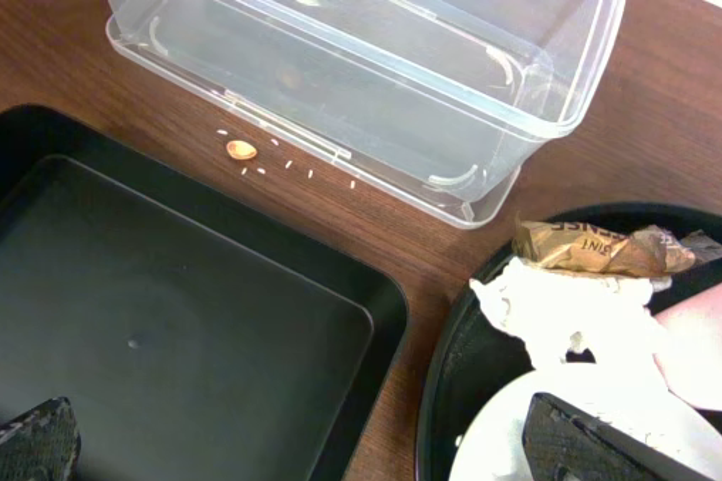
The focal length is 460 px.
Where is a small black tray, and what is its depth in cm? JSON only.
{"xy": [479, 360], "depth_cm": 28.3}
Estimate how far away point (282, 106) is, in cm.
33.1
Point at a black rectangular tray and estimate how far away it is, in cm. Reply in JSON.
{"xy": [71, 276], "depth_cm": 28.1}
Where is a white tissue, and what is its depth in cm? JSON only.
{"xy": [567, 312], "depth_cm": 27.6}
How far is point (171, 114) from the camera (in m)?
0.33
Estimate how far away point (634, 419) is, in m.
0.27
